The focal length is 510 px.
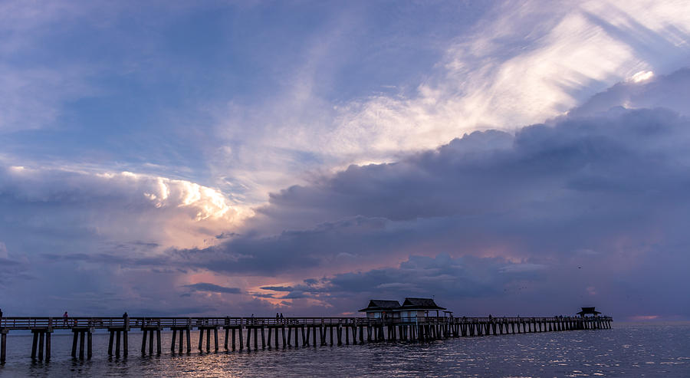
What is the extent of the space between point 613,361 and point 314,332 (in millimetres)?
34719

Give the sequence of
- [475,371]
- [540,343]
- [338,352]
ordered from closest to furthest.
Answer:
[475,371] → [338,352] → [540,343]

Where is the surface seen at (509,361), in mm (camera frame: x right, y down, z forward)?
(15286, 16034, 47219)

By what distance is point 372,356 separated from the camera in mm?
51469

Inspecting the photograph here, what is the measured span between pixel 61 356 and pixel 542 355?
5652 centimetres

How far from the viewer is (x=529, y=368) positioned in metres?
41.6

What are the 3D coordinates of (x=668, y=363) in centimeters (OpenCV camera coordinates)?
(2914, 1576, 4581)

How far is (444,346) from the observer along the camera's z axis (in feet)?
218

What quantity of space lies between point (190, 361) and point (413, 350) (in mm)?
26202

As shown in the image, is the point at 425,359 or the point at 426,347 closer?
the point at 425,359

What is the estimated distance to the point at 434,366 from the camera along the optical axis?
140 ft

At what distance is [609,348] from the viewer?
6575 centimetres

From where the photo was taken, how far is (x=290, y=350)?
199 ft

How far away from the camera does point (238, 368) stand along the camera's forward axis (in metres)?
41.2

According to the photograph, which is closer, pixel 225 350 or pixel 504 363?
pixel 504 363

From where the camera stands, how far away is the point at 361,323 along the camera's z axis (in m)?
71.4

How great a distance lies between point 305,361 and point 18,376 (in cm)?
2238

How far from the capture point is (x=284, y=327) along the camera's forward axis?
6019cm

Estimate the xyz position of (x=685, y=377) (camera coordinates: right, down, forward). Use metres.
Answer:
(24.30, 13.45, 36.22)

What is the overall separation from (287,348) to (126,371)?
26.0m

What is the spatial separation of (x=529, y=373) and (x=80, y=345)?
38791 millimetres

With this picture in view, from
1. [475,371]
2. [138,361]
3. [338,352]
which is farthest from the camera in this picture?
[338,352]

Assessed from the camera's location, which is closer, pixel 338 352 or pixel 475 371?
pixel 475 371
